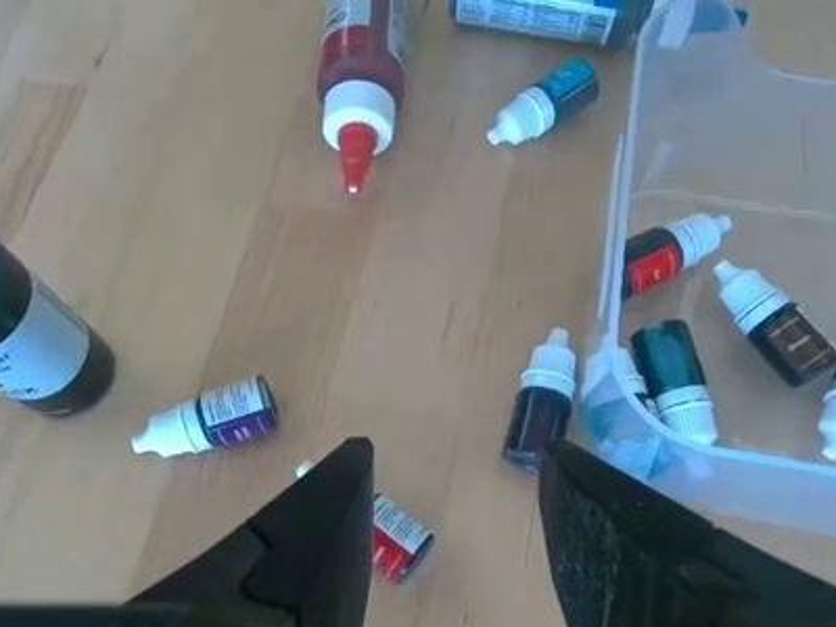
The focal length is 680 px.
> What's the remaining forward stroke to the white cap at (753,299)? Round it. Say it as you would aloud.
Five inches.
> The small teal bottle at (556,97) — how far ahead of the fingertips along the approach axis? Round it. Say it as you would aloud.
Seven inches.
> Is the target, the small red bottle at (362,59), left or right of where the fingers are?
Left.
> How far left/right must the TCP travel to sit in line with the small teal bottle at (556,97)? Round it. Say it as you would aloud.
Right two inches.
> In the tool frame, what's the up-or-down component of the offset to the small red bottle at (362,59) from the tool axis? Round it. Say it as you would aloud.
Up three inches.
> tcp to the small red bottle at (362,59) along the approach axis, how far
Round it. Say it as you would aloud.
Seven inches.
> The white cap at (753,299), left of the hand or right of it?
Right.
